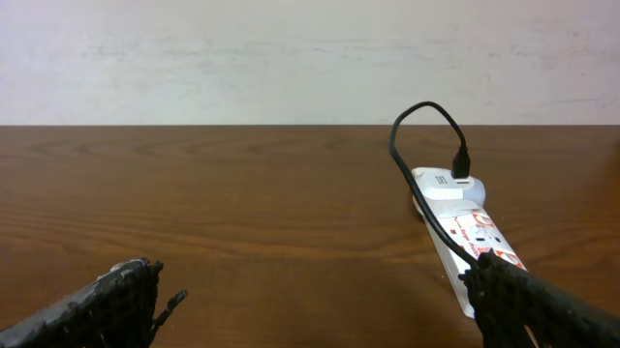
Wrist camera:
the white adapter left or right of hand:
right
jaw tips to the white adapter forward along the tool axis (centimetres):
22.0
